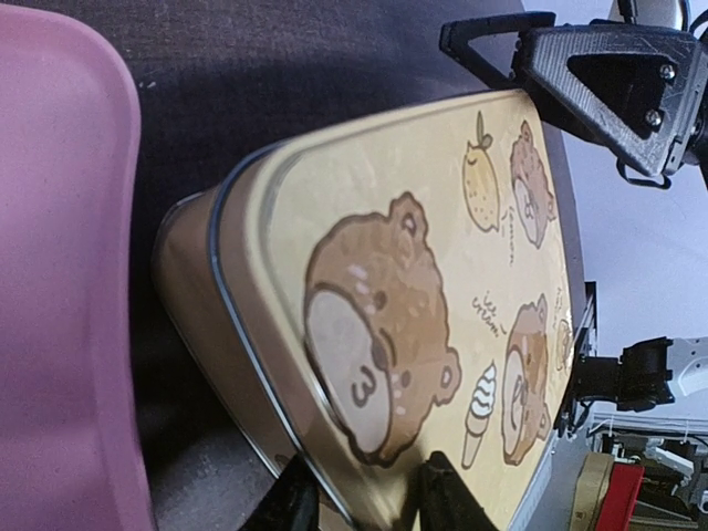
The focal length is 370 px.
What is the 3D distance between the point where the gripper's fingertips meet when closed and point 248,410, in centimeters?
3.6

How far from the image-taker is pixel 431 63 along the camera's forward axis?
215 mm

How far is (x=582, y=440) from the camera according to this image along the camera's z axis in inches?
22.22

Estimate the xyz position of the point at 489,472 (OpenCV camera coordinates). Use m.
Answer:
(0.049, 0.077, 0.127)

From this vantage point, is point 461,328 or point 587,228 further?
point 587,228

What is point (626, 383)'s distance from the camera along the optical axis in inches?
15.21

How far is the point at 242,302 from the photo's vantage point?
0.201ft

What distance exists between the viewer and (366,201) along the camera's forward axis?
7.6 cm

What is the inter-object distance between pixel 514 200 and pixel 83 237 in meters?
0.15

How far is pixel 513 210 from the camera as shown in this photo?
0.466 ft

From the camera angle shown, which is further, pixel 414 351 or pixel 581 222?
pixel 581 222

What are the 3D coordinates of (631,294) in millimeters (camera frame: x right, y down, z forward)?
(487, 34, 559)

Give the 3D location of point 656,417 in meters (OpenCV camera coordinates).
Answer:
(0.590, 0.285, 0.554)

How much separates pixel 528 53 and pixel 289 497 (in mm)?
146

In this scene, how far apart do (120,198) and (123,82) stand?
32 millimetres

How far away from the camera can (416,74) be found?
20.1 cm

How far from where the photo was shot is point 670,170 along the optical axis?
0.423 ft

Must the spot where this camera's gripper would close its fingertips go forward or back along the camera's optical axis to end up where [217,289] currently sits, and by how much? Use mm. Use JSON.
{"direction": "back", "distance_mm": 30}

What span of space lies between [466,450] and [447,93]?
21.7 cm

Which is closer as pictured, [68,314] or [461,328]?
[68,314]

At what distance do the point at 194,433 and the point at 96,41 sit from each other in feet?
0.39

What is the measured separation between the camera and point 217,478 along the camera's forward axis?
0.348ft

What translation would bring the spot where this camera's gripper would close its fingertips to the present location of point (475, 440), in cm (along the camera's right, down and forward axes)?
(3.7, 0.4, 2.3)

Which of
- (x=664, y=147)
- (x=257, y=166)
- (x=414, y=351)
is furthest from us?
(x=664, y=147)

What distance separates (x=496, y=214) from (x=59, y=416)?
0.15 meters

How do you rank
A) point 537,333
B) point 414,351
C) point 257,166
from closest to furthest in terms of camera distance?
point 257,166, point 414,351, point 537,333

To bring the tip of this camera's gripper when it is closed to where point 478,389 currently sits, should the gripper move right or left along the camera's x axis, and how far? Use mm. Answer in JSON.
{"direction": "right", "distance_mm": 37}
